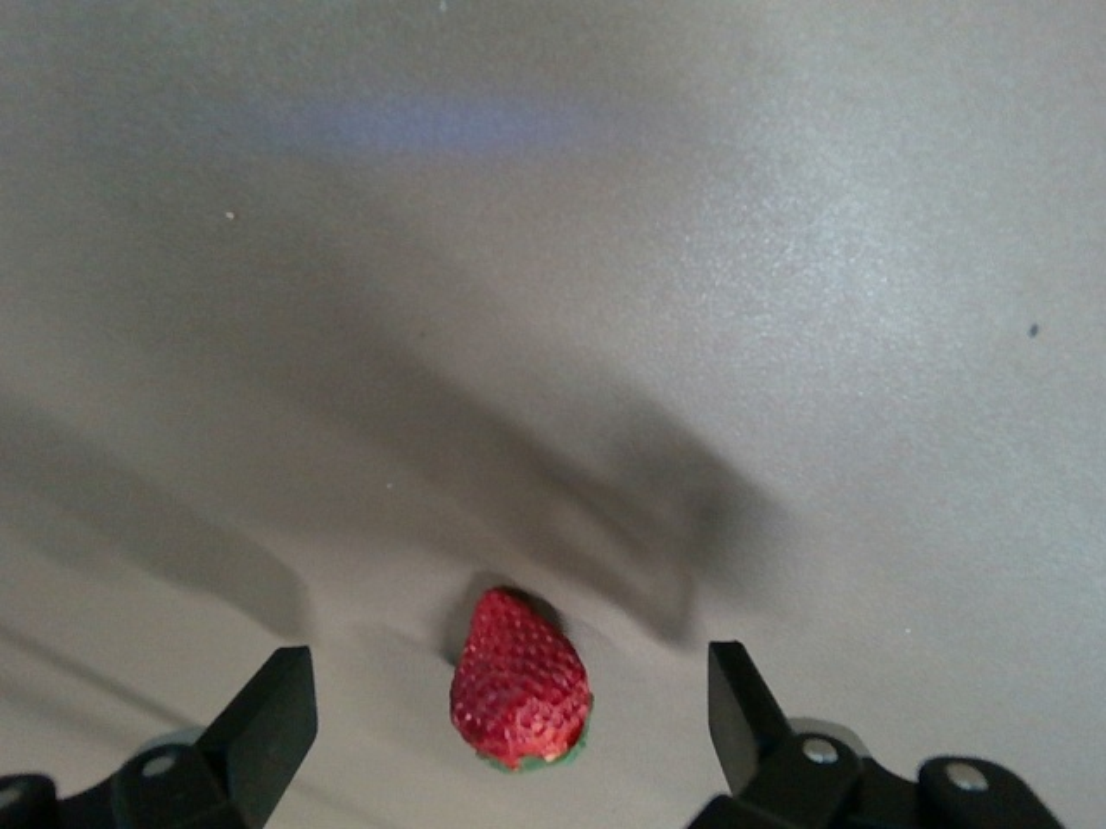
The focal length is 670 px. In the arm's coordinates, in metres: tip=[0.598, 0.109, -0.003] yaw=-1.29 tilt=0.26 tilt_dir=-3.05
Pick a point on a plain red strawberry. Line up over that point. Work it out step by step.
Plain red strawberry: at (521, 698)
Spot straight below the gripper: (513, 660)
Offset right in the picture ~ 0.004 m
Offset up in the picture ~ 0.011 m (as if seen from straight overhead; perspective puts the point's pixel below the landing spot)
Picture right, in the arm's axes = (cos(yaw), sin(yaw)) = (cos(-1.29), sin(-1.29)) = (0.277, -0.961)
Picture up, in the arm's axes = (-sin(yaw), cos(yaw)) = (0.961, 0.277)
Move = offset right * picture right + offset up * picture up = 0.004 * (0.277, -0.961) + 0.011 * (0.961, 0.277) = (0.012, -0.001) m
Goal = tip + move = (0.598, 0.109) + (0.012, -0.001) = (0.610, 0.108) m
Distance to move = sqrt(0.012**2 + (-0.001)**2) = 0.012 m
Lined up before moving (within 0.02 m)? 0.012 < 0.02, so yes
